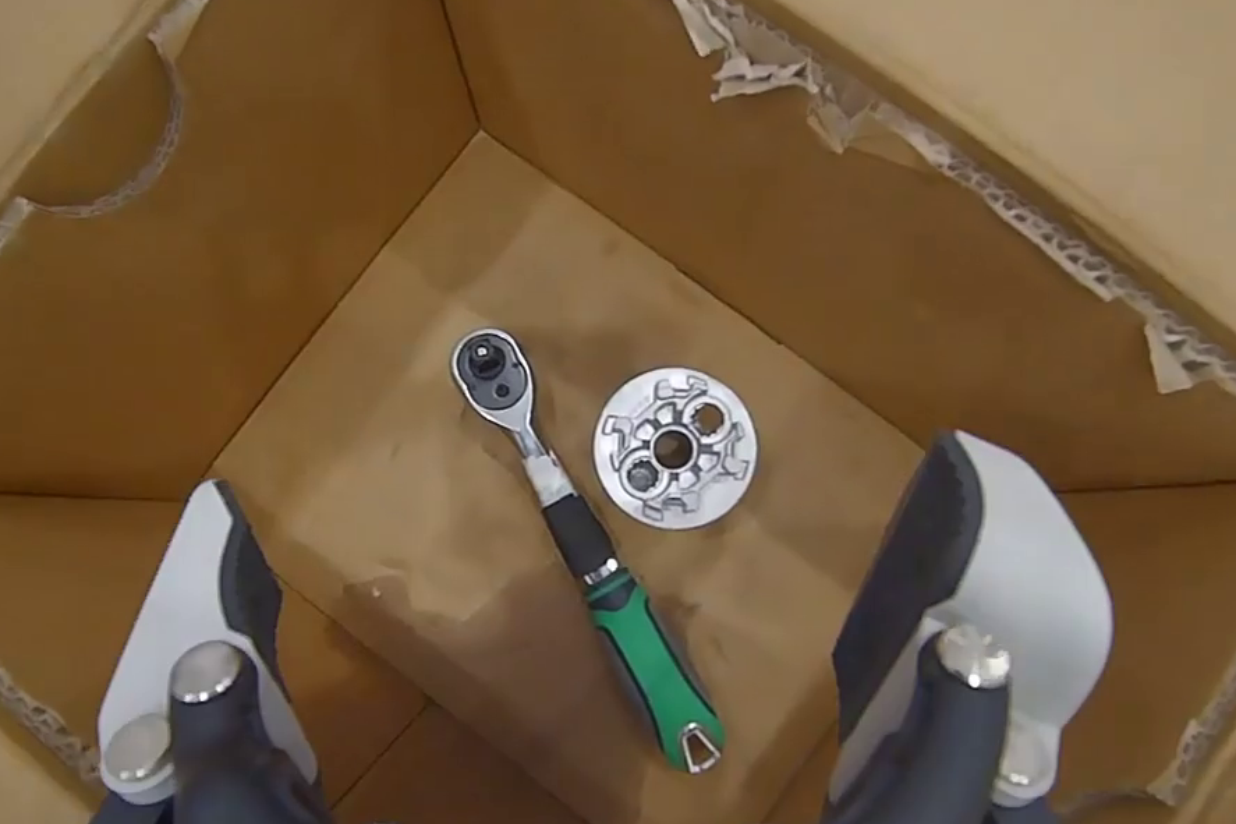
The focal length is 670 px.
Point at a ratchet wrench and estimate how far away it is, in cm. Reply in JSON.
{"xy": [491, 367], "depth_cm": 27.7}
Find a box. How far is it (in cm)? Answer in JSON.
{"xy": [1048, 75], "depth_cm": 14.0}
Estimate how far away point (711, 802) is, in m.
0.280
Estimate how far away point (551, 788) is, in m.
0.282
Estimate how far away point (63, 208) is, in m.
0.165
